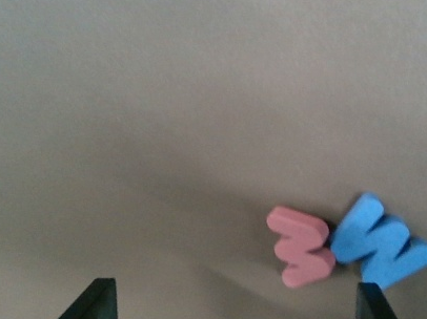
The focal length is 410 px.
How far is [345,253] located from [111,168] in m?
0.108

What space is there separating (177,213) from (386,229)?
90mm

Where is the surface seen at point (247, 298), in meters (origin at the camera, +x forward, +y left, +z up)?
(0.192, -0.016, -0.065)

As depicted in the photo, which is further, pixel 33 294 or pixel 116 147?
pixel 33 294

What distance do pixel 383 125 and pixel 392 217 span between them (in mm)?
39

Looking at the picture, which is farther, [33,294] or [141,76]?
[33,294]

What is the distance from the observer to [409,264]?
159 millimetres

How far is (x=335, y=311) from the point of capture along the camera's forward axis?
18.3 cm

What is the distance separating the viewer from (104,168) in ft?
0.621

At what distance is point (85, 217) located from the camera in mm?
200

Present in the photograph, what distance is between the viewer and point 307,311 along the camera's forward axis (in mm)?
186

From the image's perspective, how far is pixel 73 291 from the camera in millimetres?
215

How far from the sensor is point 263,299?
0.190 meters

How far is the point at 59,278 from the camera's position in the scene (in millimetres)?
214

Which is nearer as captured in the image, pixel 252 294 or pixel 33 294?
pixel 252 294

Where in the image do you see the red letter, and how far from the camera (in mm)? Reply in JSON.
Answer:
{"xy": [299, 246], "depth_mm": 172}

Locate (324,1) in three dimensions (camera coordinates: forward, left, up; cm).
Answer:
(14.5, -4.1, 5.9)

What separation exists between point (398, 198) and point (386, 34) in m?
0.066
